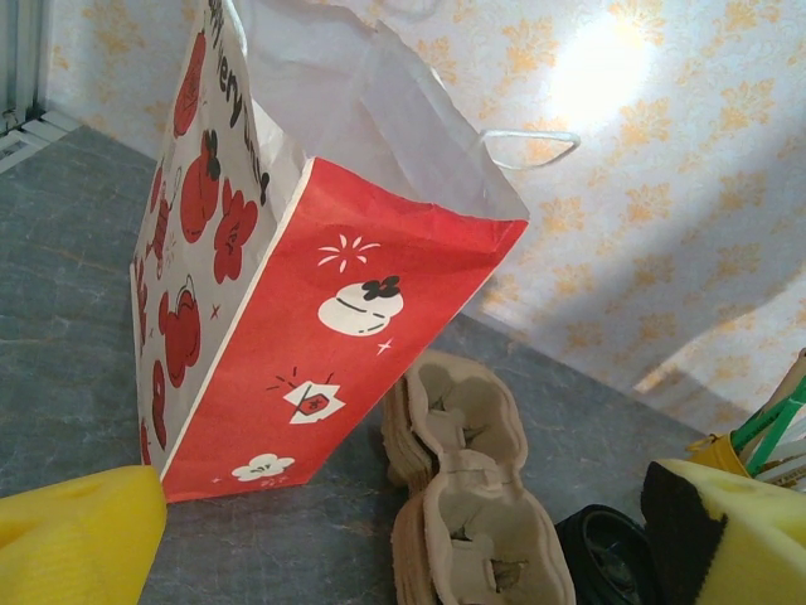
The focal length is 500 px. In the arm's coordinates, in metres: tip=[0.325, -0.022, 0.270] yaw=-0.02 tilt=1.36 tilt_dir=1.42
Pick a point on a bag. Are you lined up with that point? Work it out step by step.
Bag: at (329, 211)
Spot straight below the gripper: below the image
Gap right in the image: about -0.023 m
Gap up in the image: about 0.099 m
Image right, in the arm's axes = (cos(yaw), sin(yaw)) = (cos(-0.02), sin(-0.02)) = (1.000, -0.020)
Image up, in the arm's axes = (-sin(yaw), cos(yaw)) = (0.020, 1.000)
Move = gap right * image right + gap up * image up = -0.023 * (1.000, -0.020) + 0.099 * (0.020, 1.000) = (-0.021, 0.099) m
Goal = tip + move = (0.325, -0.022) + (-0.021, 0.099) = (0.304, 0.077) m
Length of the move = sqrt((-0.021)^2 + 0.099^2) = 0.101 m
Lined up (within 0.02 m)? 0.101 >= 0.02, so no
